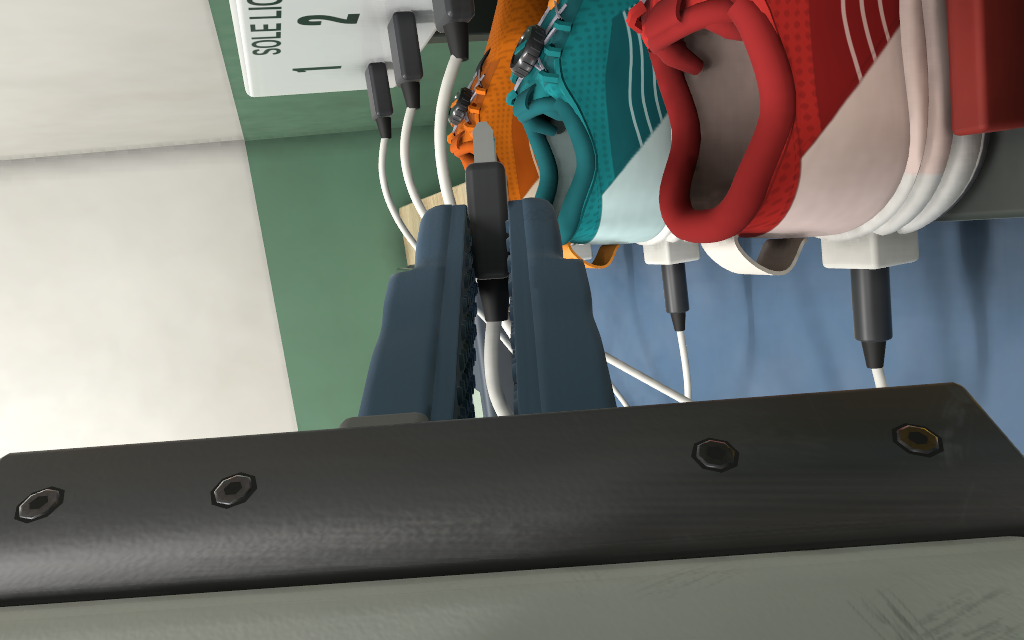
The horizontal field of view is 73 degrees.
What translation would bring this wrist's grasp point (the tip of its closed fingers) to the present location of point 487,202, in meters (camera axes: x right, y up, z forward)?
(0.000, 0.007, -0.011)

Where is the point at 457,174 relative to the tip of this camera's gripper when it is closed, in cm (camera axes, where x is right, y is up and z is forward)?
(-10.1, 26.4, 117.6)

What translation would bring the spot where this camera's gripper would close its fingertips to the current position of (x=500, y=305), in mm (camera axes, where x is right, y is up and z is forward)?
(2, -16, -3)

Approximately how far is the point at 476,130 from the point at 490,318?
0.139 feet

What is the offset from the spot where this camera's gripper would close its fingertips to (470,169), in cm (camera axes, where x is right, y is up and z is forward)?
(-0.4, 1.4, -1.1)

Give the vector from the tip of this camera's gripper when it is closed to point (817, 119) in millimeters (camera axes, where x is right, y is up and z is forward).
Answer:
(90, 37, 30)

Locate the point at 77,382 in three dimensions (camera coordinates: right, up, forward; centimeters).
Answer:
(-73.2, -10.5, 116.2)

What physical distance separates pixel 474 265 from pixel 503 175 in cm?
2.1

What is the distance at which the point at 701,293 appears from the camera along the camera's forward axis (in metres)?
0.413

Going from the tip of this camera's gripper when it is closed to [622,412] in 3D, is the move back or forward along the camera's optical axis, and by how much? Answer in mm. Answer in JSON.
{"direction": "back", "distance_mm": 85}

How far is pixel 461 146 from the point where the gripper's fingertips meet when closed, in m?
0.284

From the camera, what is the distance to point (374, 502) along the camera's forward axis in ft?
0.228

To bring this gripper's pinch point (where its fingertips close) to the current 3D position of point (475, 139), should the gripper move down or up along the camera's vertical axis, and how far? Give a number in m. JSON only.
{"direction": "up", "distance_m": 0.021}

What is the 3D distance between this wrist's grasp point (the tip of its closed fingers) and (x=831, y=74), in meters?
0.111

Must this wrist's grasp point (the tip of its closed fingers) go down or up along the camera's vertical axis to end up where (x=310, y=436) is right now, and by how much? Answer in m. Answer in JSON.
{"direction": "down", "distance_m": 0.032}

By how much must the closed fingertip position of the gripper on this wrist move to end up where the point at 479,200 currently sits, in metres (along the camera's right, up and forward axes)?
(-0.002, 0.007, -0.011)

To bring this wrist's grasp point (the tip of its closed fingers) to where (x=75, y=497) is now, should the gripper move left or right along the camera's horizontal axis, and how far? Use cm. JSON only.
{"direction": "left", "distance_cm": 4.1}

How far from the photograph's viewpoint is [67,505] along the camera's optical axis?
0.072 metres

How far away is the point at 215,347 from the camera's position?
48.32 inches
